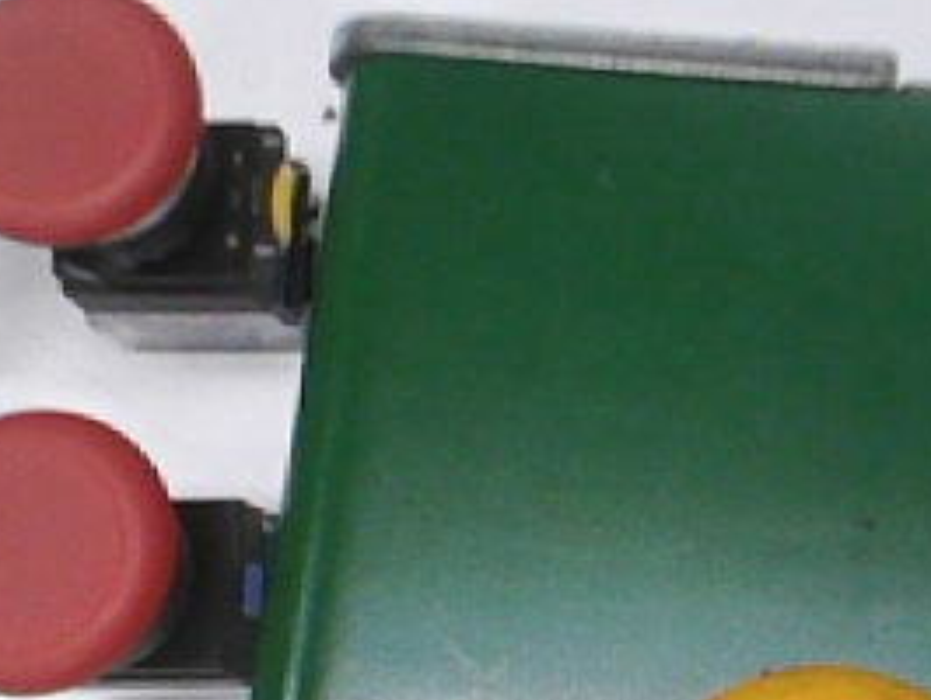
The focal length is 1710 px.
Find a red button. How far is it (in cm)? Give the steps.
Pixel: (36, 533)
Endpoints: (36, 414), (36, 691)
Size in the image = 691 - 414 = 277 px
Physical size ≈ 3.7 cm
Distance from the camera = focal length * physical size / size in the image = 1710 * 3.7 / 277 = 22.8 cm
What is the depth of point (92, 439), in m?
0.229
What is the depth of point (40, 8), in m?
0.241
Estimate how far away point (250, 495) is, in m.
0.302
